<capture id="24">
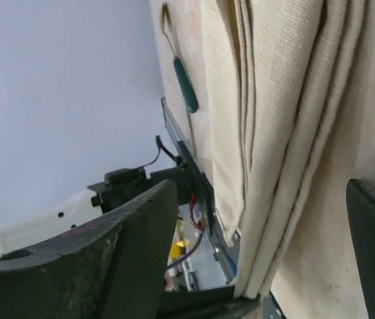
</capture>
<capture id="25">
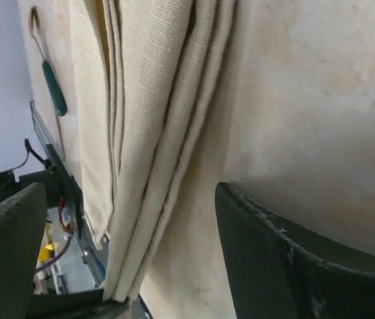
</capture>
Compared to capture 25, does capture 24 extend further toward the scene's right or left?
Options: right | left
left
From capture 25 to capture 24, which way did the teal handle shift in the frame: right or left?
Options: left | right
right
